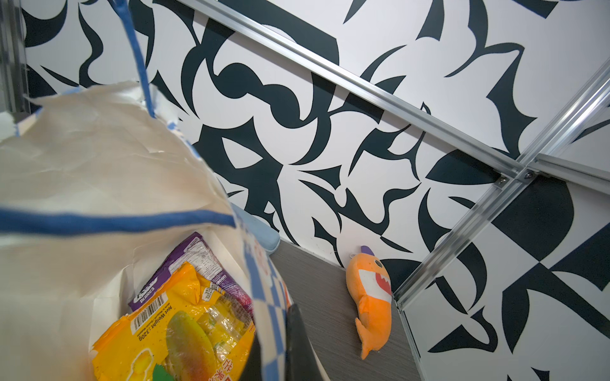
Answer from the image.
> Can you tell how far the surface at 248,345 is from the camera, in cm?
20.0
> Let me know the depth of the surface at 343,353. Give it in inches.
15.9
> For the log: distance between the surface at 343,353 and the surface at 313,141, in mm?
427
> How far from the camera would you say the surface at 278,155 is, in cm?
55.9
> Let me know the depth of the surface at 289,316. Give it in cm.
8.3
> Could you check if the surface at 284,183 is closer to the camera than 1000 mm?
yes
